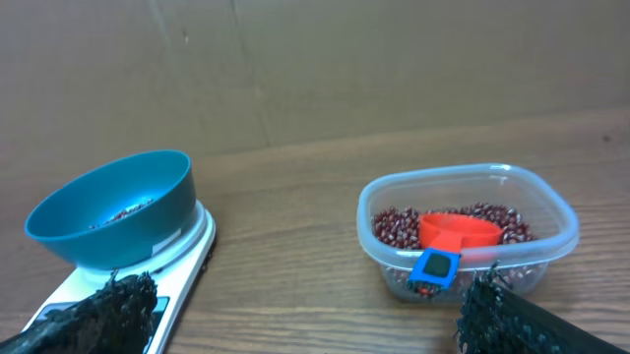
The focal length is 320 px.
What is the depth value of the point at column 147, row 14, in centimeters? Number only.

53.4

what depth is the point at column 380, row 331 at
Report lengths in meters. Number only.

0.260

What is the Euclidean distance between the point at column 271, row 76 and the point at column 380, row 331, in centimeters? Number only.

44.6

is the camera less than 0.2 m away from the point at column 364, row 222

No.

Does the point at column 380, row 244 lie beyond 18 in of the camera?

No.

